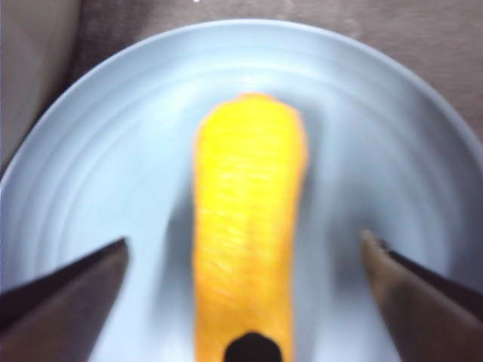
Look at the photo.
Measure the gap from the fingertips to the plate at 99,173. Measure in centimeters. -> 7.9 centimeters from the fingertips.
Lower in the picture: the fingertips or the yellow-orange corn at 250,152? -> In the picture, the fingertips appear lower than the yellow-orange corn at 250,152.
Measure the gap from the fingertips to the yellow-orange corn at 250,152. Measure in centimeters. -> 4.0 centimeters from the fingertips.
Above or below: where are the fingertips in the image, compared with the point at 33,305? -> The fingertips appear above the point at 33,305 in the image.
